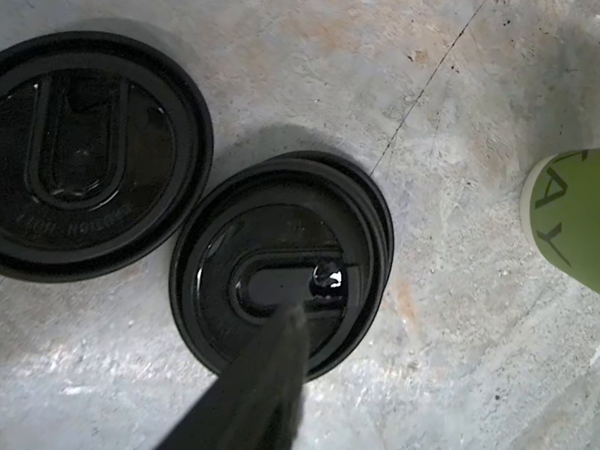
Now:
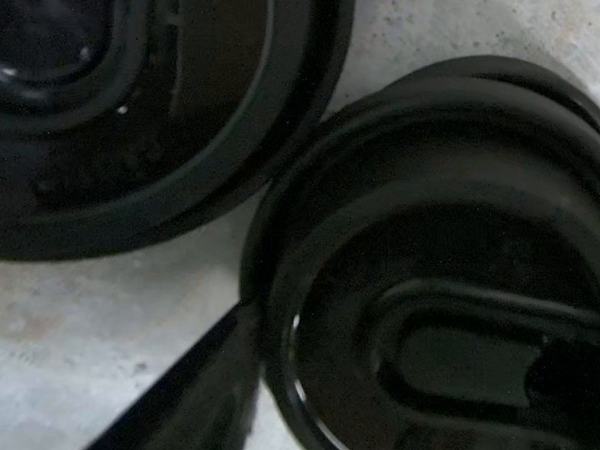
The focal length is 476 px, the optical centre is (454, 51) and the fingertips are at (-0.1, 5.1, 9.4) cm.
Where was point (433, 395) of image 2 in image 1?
[266, 305]
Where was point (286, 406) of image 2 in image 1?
[195, 331]
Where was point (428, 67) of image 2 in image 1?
[258, 162]
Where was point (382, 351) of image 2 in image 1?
[238, 289]
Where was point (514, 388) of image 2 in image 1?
[305, 291]
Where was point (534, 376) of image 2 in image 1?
[313, 283]
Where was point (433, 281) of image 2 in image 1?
[257, 244]
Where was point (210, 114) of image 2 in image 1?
[151, 191]
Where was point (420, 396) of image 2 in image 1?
[260, 308]
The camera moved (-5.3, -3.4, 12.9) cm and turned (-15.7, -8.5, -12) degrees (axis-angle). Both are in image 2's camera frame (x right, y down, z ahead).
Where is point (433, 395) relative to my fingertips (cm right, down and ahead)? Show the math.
Match in image 1: (266, 305)
Lens distortion: small
Without the rotation = (266, 305) rotated by (15.7, 8.5, 12) degrees = (327, 118)
Shift in y = 118 - 395 = -277 px
Pixels from centre = 118 - 51 = 67 px
Depth = (focal length * move down - pixels from centre * move ahead) / shift = (476 * (-3.4) - 67 * 12.9) / (-277) = (-1618.4 - 864.3) / (-277) = -2482.7 / (-277) = 9.0 cm
Right of the camera ≈ -0.4 cm
Down from the camera ≈ 6.0 cm
Offset = (right, down, depth) - fingertips = (-0.4, 6.0, 9.0) - (-0.1, 5.1, 9.4) = (-0.3, 0.9, -0.4) cm
Between the fingers? yes
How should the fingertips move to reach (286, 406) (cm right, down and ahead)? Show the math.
Match in image 1: (195, 331)
Lens distortion: small
Without the rotation = (195, 331) rotated by (15.7, 8.5, 12) degrees = (268, 123)
Shift in y = 123 - 406 = -283 px
Pixels from centre = 123 - 51 = 72 px
Depth = (focal length * move down - pixels from centre * move ahead) / shift = (476 * (-3.4) - 72 * 12.9) / (-283) = (-1618.4 - 928.8) / (-283) = -2547.2 / (-283) = 9.0 cm
Right of the camera ≈ -3.2 cm
Down from the camera ≈ 6.3 cm
Offset = (right, down, depth) - fingertips = (-3.2, 6.3, 9.0) - (-0.1, 5.1, 9.4) = (-3.1, 1.2, -0.4) cm
Between the fingers? maybe
